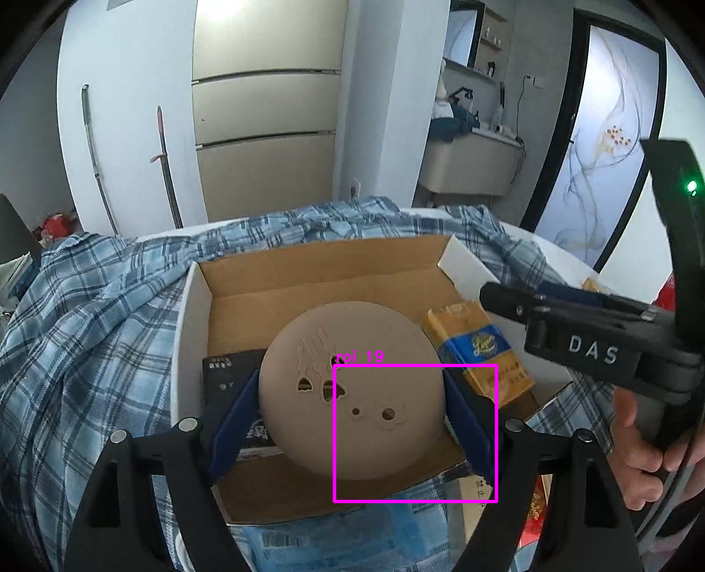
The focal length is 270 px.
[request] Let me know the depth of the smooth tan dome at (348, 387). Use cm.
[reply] 9.4
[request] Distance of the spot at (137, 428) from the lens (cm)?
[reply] 12.2
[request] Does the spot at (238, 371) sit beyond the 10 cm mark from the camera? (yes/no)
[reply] yes
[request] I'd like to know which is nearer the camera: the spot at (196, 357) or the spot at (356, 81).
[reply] spot at (196, 357)
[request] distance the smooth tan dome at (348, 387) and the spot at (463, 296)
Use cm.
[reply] 19.3
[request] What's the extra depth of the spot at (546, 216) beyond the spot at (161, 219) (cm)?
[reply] 28.5
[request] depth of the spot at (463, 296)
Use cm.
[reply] 24.9
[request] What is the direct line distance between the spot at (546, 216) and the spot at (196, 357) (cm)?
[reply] 211.9
